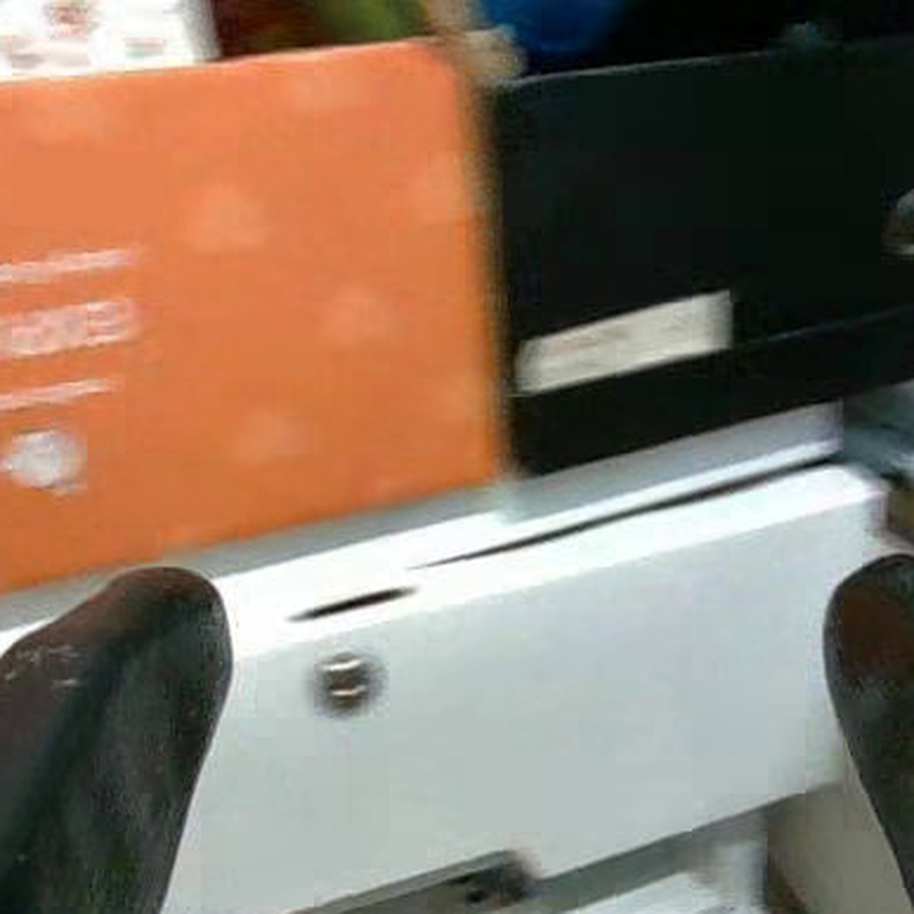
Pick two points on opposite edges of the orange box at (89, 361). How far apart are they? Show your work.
Real size ≈ 13.2 cm
Edges: (63, 82), (108, 562)
Size in the image = √((108 − 63)² + (562 − 82)²) = 482 px
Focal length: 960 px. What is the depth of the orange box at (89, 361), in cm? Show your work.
Depth = focal length × real size / size in the image = 960 × 13.2 / 482 = 26.3 cm
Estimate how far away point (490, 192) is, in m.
0.275
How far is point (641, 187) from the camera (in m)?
0.286
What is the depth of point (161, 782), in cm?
8.3
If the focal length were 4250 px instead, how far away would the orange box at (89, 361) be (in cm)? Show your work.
Depth = focal length × real size / size in the image = 4250 × 13.2 / 482 = 116.4 cm
